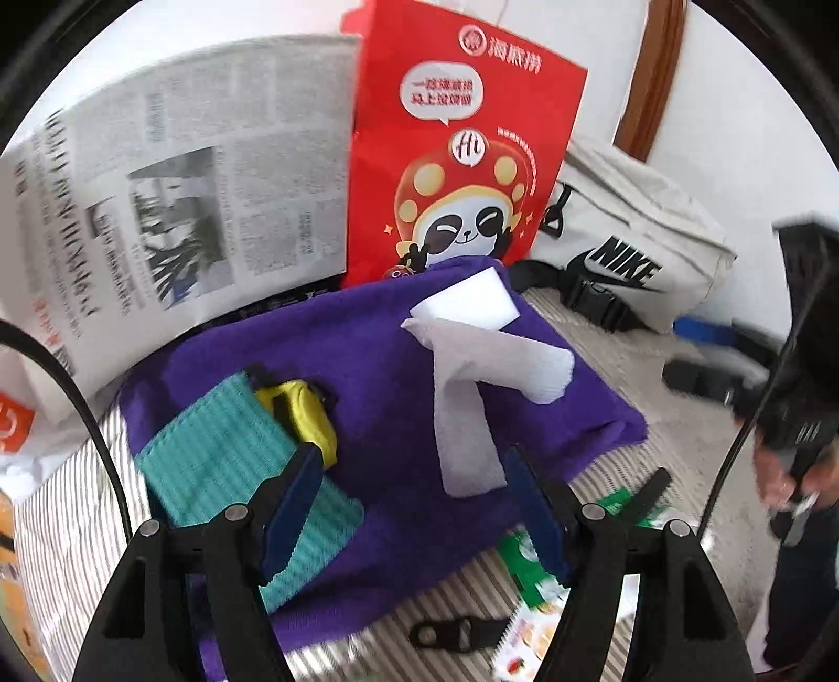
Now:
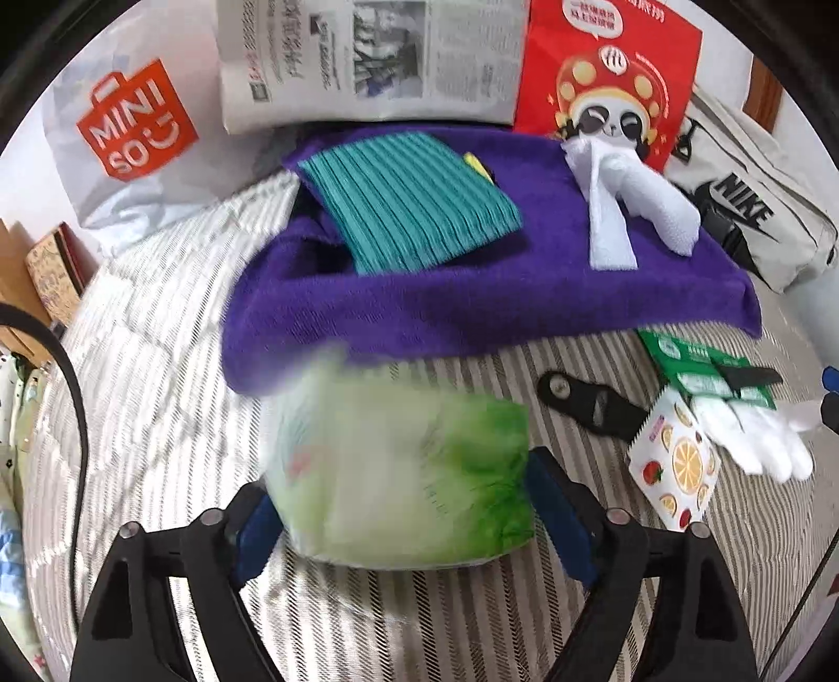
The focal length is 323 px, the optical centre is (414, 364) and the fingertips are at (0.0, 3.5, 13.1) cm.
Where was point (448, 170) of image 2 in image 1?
[272, 470]
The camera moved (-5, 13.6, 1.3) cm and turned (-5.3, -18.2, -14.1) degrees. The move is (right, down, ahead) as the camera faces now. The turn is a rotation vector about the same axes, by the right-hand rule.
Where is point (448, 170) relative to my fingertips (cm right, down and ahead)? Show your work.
Same point in image 1: (272, 470)
Lens distortion: too large to triangulate
Depth ≈ 15.6 cm
Right of the camera ≈ 1.9 cm
Down from the camera ≈ -10.9 cm
Offset = (right, down, depth) − fingertips = (1.9, -10.9, 15.6) − (0.0, 3.5, 13.1) = (1.9, -14.4, 2.5) cm
Between the fingers? no
